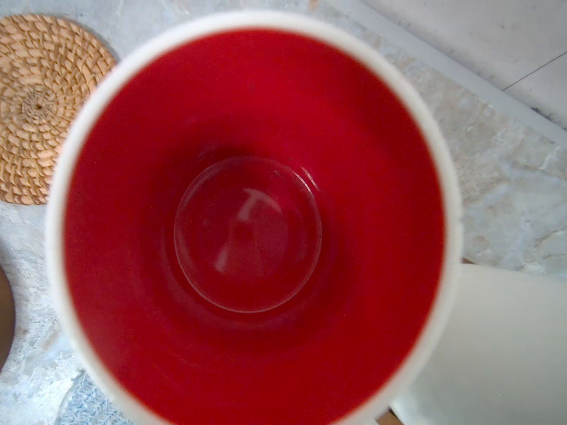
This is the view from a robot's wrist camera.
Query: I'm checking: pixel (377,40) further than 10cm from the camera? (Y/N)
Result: Y
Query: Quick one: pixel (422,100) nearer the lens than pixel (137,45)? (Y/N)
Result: N
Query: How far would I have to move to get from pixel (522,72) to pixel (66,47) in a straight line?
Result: The segment joining pixel (522,72) and pixel (66,47) has a length of 31.5cm.
